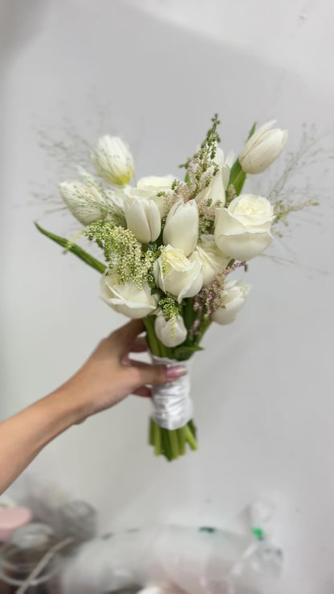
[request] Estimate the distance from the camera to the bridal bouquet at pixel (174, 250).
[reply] about 82.3 centimetres
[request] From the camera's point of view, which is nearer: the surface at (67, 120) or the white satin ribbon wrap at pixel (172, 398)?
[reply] the white satin ribbon wrap at pixel (172, 398)
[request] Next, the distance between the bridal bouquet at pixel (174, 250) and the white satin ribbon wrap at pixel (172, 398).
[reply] about 24.7 centimetres
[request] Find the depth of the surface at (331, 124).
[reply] about 105.0 centimetres
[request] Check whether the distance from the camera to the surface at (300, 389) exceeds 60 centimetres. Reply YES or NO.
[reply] YES
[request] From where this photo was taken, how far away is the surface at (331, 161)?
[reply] about 104.6 centimetres
